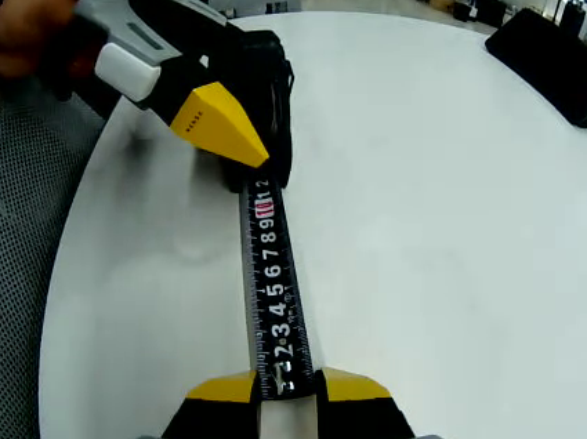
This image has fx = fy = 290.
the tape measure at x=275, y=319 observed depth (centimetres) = 12.6
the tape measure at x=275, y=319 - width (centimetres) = 2.4
